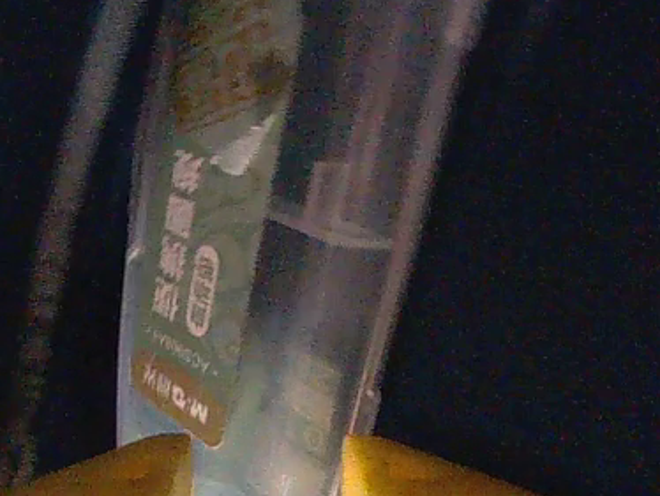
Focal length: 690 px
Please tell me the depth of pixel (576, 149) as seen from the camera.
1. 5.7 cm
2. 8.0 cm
2
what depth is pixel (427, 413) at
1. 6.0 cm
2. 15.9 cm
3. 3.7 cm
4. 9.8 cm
4
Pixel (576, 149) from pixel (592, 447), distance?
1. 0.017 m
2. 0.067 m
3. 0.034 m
3
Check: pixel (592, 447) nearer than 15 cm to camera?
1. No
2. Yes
2
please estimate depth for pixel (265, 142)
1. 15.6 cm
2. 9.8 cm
2
